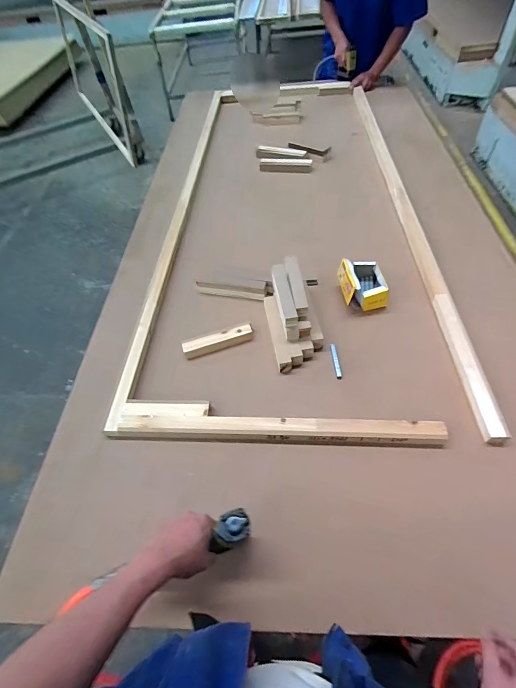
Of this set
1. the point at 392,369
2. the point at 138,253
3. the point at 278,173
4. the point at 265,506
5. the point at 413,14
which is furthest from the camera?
the point at 413,14

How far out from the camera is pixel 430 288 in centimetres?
94.5

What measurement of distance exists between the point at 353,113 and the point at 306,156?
1.392ft

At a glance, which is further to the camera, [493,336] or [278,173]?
[278,173]

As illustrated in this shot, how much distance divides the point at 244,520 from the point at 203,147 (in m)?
1.589

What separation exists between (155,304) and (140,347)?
6.31 inches

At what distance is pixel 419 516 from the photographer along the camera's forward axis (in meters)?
0.728

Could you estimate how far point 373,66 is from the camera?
5.955 feet

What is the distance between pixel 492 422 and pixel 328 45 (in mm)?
2170

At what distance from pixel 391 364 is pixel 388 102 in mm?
1675

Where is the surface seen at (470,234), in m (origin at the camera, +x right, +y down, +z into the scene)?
(0.647, -0.334, 1.061)

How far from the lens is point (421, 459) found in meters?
0.752

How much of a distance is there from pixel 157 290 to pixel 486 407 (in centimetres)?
89.0

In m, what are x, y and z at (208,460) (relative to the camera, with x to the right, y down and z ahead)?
(-0.107, 0.250, 0.746)

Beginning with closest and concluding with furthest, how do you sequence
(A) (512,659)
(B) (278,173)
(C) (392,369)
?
(A) (512,659) → (C) (392,369) → (B) (278,173)

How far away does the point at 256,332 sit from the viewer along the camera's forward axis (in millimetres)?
919

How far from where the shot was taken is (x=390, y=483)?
75.2 cm

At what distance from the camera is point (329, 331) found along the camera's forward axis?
0.918 m

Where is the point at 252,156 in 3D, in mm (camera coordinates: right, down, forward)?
(-23, -788, 1460)

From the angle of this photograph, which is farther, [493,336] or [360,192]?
[360,192]

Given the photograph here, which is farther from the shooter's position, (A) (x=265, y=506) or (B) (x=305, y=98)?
(B) (x=305, y=98)

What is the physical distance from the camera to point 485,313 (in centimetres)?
93.0

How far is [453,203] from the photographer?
115.4 centimetres
